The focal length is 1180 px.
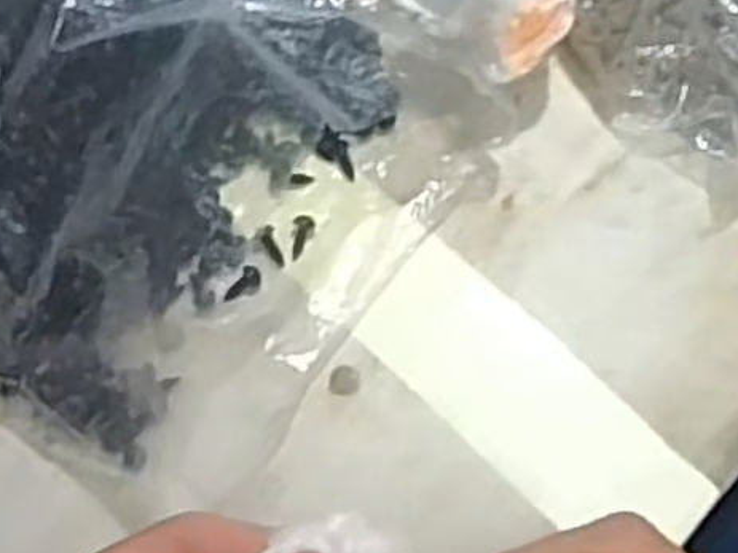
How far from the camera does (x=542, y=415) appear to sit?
0.377 metres

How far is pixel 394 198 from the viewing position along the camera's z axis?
0.402 m

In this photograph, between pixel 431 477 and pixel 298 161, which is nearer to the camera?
pixel 431 477

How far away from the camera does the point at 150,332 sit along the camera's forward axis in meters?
0.389

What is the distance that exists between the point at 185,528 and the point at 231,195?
0.480 ft

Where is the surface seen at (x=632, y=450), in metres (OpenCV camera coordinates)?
(0.082, 0.054, 0.369)

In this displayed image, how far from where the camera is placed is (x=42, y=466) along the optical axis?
0.377m

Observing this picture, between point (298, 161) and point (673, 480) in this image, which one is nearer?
point (673, 480)

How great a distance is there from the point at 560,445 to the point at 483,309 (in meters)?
0.049

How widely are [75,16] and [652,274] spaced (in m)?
0.203

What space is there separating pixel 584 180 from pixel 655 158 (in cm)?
2.6

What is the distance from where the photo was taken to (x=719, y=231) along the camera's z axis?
39.3 cm

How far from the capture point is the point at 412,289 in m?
0.390

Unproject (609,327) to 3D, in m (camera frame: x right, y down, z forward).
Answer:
(0.078, 0.016, 0.384)

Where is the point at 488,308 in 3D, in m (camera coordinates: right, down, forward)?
(0.039, 0.010, 0.386)

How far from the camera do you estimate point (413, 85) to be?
0.421 m

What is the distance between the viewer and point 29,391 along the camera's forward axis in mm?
373

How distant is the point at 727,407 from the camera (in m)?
0.373

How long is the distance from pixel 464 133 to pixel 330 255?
66 mm

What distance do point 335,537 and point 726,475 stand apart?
6.03 inches
